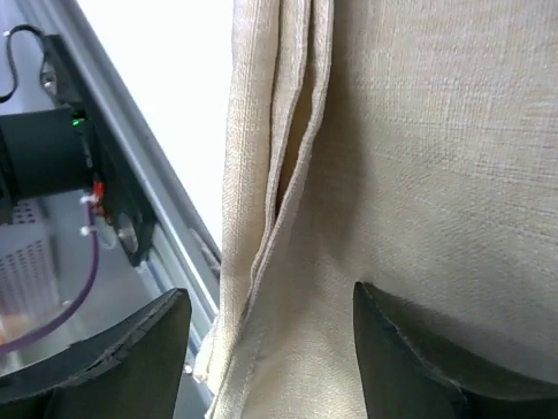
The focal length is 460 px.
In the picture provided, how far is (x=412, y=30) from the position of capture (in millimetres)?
110

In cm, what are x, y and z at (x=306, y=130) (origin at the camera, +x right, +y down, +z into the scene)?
(0.8, -2.3, 13.4)

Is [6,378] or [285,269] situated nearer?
[6,378]

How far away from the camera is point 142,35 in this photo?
0.244 m

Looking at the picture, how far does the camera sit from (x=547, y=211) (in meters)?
0.092

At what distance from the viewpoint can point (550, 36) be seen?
0.281 feet

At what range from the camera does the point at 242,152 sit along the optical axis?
0.471 ft

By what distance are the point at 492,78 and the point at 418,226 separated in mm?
41

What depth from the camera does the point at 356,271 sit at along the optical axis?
0.480 ft

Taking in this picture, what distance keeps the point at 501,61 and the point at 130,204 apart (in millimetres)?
264

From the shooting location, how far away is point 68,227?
1.876ft

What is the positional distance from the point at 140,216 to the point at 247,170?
18.0cm

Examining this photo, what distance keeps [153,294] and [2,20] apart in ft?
1.368

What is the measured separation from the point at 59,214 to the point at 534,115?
2.007ft

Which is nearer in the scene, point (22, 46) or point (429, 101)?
point (429, 101)

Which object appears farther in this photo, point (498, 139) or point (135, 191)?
point (135, 191)

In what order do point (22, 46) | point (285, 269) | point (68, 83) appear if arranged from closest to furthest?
point (285, 269)
point (68, 83)
point (22, 46)

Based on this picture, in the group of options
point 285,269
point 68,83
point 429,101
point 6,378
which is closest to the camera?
point 6,378

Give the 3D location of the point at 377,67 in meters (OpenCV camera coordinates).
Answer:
(0.026, -0.037, 0.121)

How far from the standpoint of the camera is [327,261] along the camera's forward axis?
0.157m

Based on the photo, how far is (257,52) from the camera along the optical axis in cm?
13.5

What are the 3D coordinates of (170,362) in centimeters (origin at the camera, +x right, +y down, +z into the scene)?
(-3.0, 4.2, 12.3)

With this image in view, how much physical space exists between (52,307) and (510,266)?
0.863 metres
